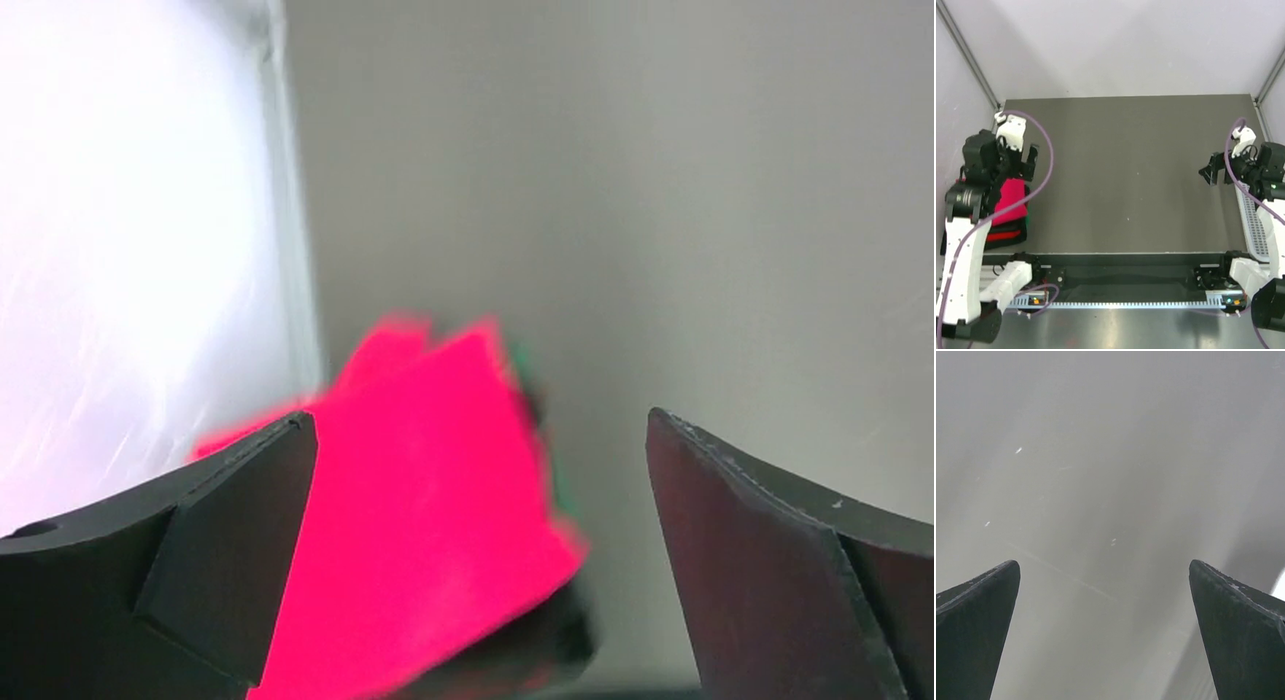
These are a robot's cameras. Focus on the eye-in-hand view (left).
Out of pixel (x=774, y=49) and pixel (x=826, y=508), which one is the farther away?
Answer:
pixel (x=774, y=49)
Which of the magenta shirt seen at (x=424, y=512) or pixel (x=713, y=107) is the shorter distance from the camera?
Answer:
the magenta shirt seen at (x=424, y=512)
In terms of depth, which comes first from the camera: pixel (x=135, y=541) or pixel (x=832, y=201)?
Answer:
pixel (x=135, y=541)
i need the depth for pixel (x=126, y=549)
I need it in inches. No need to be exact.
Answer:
3 inches
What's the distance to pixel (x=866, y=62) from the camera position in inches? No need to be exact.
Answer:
16 inches
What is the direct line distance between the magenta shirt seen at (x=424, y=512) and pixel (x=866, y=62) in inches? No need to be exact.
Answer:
18 inches
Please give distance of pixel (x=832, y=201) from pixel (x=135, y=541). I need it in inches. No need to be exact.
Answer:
19 inches
